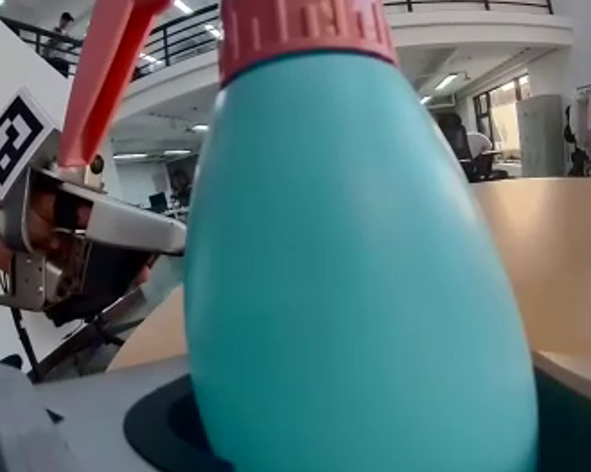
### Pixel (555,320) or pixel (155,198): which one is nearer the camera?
Pixel (555,320).

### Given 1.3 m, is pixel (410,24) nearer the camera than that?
No.

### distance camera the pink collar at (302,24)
Approx. 0.15 m.

